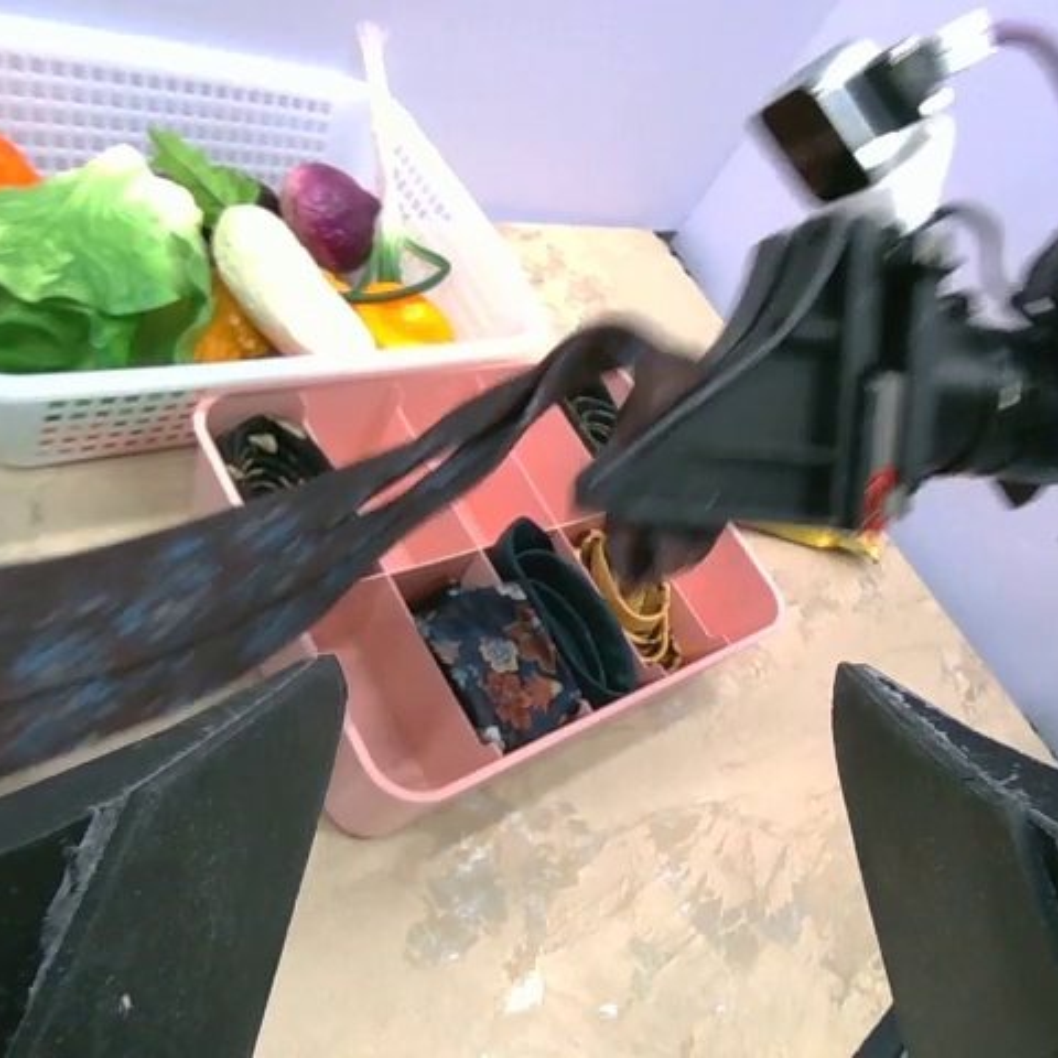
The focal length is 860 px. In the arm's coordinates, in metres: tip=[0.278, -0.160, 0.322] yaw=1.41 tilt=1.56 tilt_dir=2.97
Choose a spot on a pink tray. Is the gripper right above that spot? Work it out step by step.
Pink tray: at (413, 754)
Spot straight below the gripper: (239, 1025)
Offset right in the image ≈ 0.051 m
Offset up in the image ≈ 0.130 m
Image right, in the arm's axes = (cos(yaw), sin(yaw)) = (cos(1.41), sin(1.41)) = (0.160, 0.987)
Image up, in the arm's axes = (-sin(yaw), cos(yaw)) = (-0.987, 0.160)
Move = offset right × image right + offset up × image up = 0.051 × (0.160, 0.987) + 0.130 × (-0.987, 0.160) = (-0.120, 0.071) m
Goal = tip + move = (0.278, -0.160) + (-0.120, 0.071) = (0.158, -0.089) m
Distance to move = √((-0.120)² + 0.071²) = 0.139 m
Lined up (within 0.02 m)? 0.139 ≥ 0.02, so no
